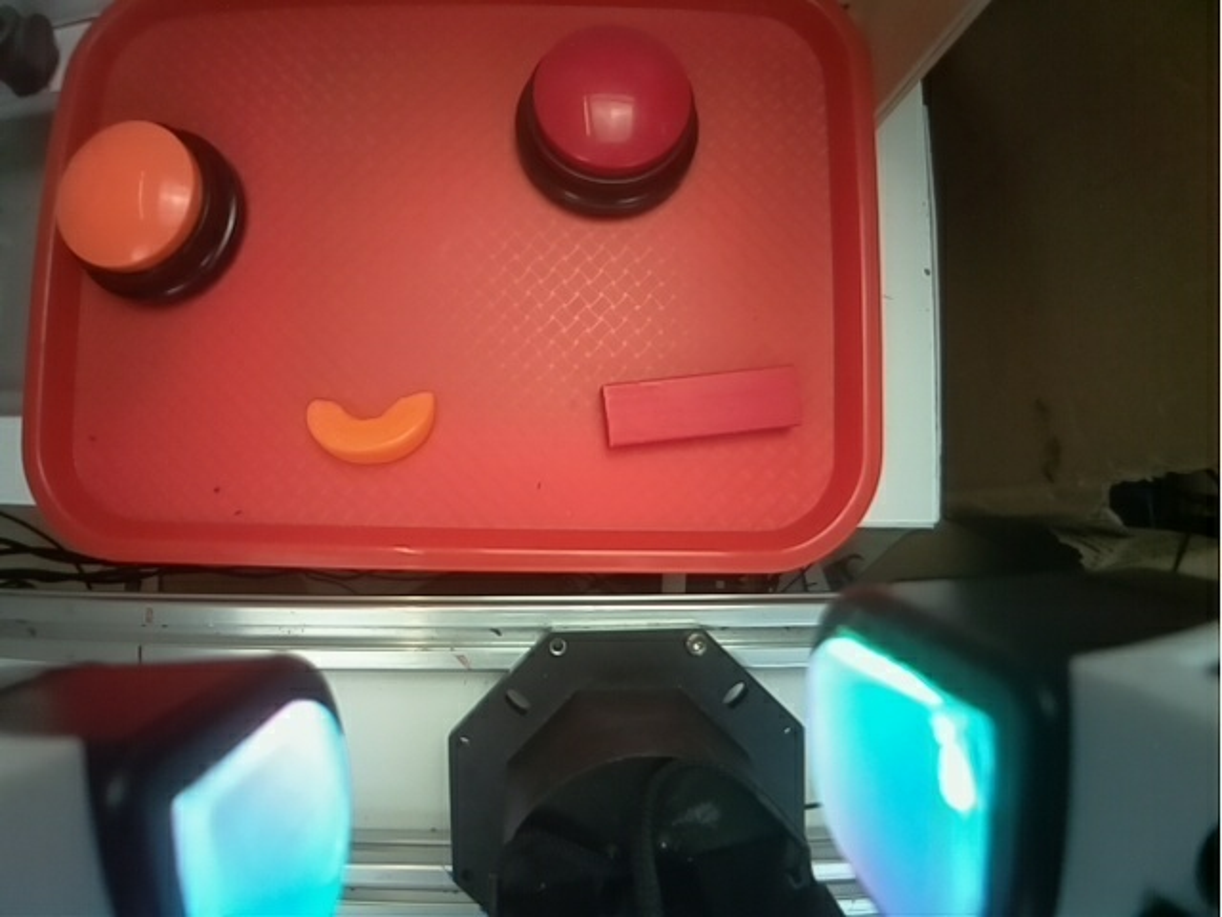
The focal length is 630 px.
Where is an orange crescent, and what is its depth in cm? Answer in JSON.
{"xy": [373, 430], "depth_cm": 28.4}
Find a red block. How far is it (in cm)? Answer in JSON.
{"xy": [701, 405], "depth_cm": 28.6}
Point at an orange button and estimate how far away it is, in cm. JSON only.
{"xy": [140, 201], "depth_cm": 26.1}
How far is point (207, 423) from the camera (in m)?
0.29
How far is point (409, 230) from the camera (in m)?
0.30
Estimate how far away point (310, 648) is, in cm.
27.9
